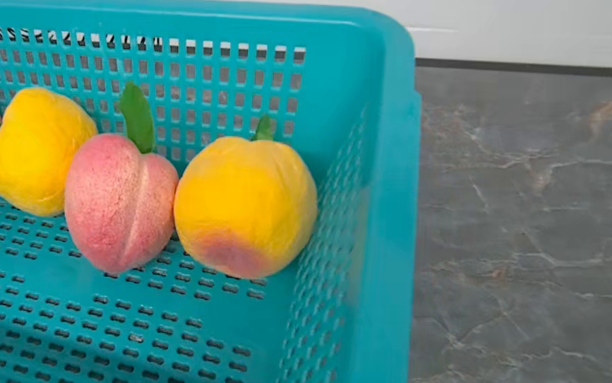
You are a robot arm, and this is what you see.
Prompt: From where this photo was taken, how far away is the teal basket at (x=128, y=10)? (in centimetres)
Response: 28.5 cm

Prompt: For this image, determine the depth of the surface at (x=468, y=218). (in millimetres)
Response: 348 mm

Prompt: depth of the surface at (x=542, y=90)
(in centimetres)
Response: 43.6 cm

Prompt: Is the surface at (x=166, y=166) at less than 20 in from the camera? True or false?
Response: True

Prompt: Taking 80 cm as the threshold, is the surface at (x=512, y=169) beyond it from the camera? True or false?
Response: False

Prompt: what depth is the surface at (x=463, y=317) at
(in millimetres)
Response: 301 mm

